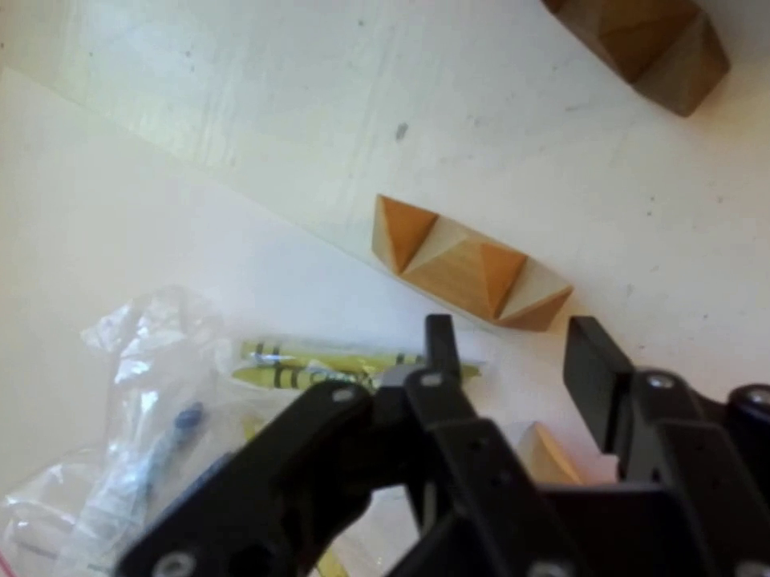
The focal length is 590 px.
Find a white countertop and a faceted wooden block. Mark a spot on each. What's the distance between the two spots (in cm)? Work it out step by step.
White countertop: at (686, 256), depth ~ 17.7 cm
Faceted wooden block: at (472, 268), depth ~ 17.4 cm
Difference in the image plane ~ 6.5 cm
Depth difference = 17.7 - 17.4 = 0.3 cm
Distance = sqrt(difference in the image plane**2 + depth difference**2) = sqrt(6.5**2 + 0.3**2) = 6.5 cm
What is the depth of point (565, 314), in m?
0.189
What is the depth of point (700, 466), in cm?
9.2
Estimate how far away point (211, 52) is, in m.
0.205
